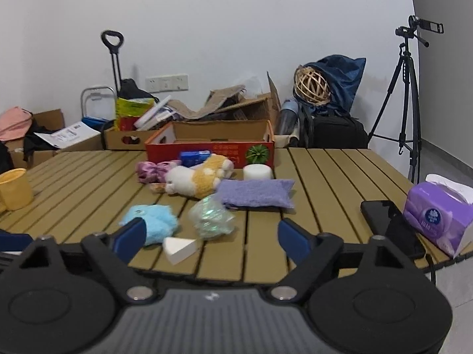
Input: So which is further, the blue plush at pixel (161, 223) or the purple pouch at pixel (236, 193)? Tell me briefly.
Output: The purple pouch, by depth.
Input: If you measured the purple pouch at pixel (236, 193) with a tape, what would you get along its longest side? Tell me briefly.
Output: Somewhere around 12.6 cm.
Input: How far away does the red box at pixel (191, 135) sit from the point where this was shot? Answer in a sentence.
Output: I'd estimate 81.0 cm.
